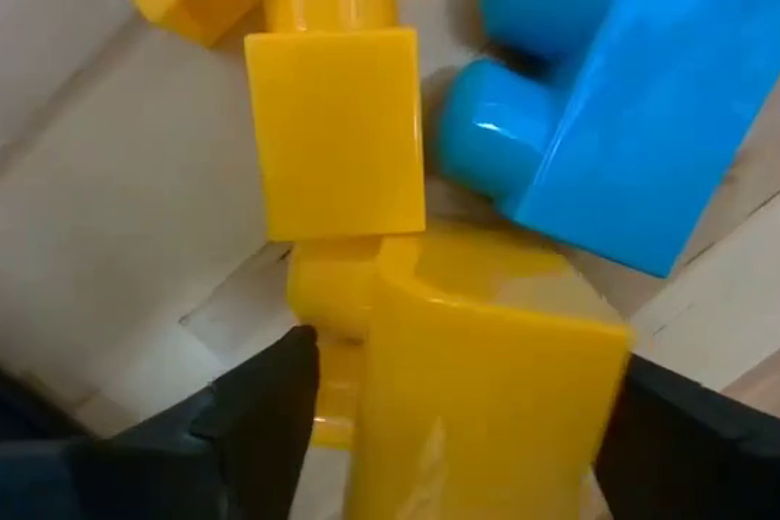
**If you guide a person facing the camera toward the blue block at [598, 143] by clock directions, with 12 straight ahead, is it closer to 3 o'clock or 9 o'clock?**
9 o'clock

**Turned a quarter turn counterclockwise, would the blue block at [598, 143] sit above the yellow block at [334, 84] in the picture?**
yes

